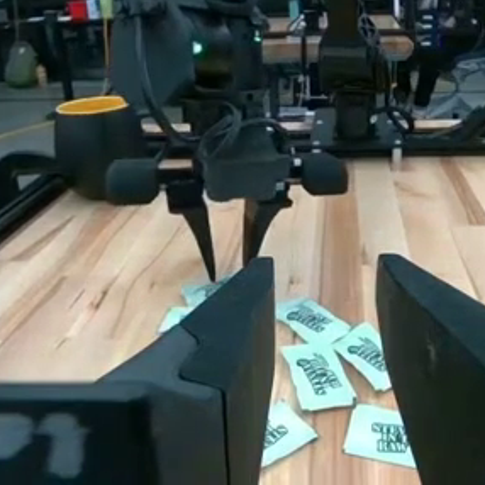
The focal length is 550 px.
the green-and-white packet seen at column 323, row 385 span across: 3 centimeters.
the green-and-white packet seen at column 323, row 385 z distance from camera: 34 centimeters.
